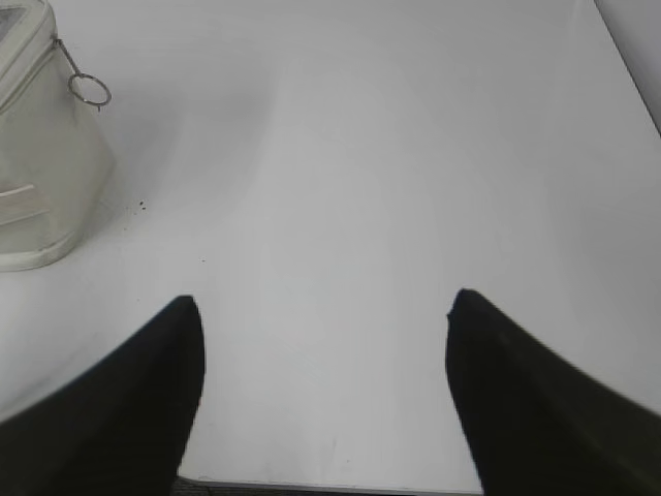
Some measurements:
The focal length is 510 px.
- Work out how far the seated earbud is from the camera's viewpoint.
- Seated earbud not visible.
- 0.29 metres — is point [546, 95] closer than that to the camera? Answer yes or no.
- No.
- How far is point [559, 373] from me, looking through this camera?
- Approx. 0.084 metres.
- depth check: the bag beyond point [404, 86]? Answer yes or no.
- No.
